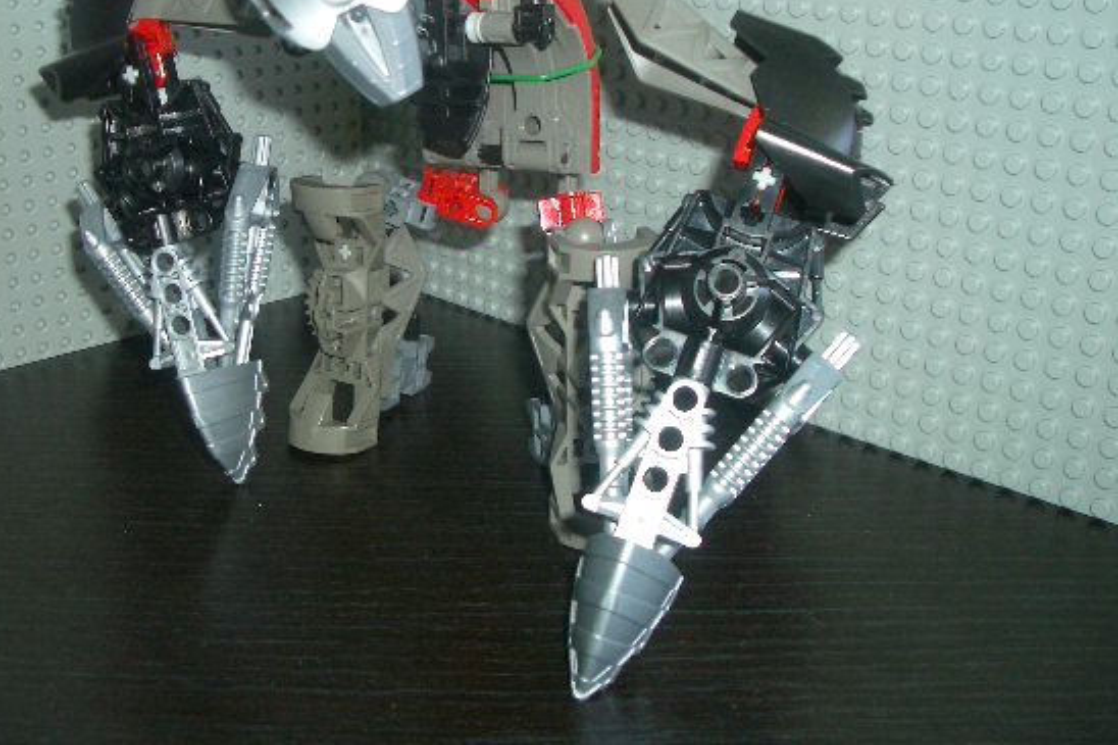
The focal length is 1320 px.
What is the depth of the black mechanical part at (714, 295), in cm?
25.1
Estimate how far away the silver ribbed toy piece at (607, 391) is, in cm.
24.6
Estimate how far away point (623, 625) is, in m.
0.242
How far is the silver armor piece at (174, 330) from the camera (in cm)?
33.1
